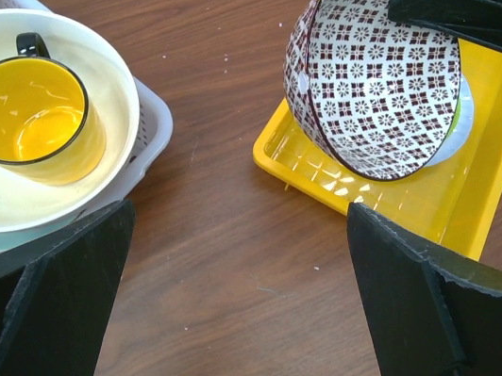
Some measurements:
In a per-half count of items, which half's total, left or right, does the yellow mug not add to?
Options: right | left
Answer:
right
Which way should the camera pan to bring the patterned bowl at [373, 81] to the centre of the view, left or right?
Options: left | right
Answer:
right
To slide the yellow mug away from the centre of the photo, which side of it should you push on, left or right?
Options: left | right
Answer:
right
